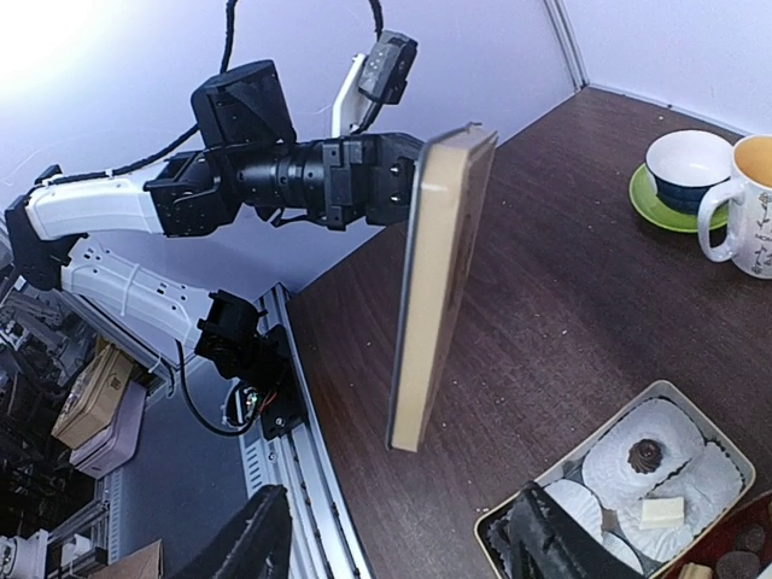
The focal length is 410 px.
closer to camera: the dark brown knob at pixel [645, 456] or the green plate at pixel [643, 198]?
the dark brown knob
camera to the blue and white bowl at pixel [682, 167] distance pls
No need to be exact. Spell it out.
three hundred ninety-six millimetres
